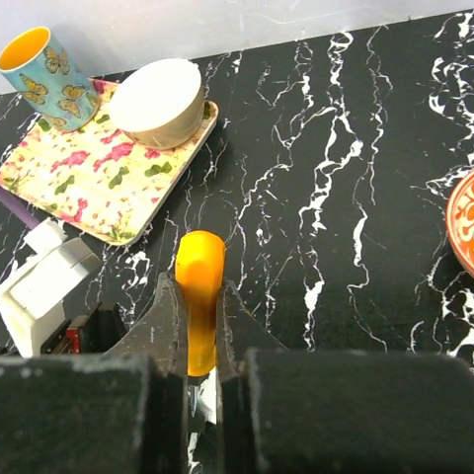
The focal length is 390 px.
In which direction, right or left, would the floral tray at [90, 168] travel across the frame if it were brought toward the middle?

right

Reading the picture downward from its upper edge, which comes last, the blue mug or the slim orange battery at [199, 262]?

the slim orange battery

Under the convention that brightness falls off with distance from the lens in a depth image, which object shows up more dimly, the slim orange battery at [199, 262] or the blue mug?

the blue mug

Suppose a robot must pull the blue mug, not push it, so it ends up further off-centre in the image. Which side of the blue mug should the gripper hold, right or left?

left

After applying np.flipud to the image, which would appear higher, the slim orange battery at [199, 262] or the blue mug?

the slim orange battery

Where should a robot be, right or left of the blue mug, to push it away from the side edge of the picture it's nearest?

left

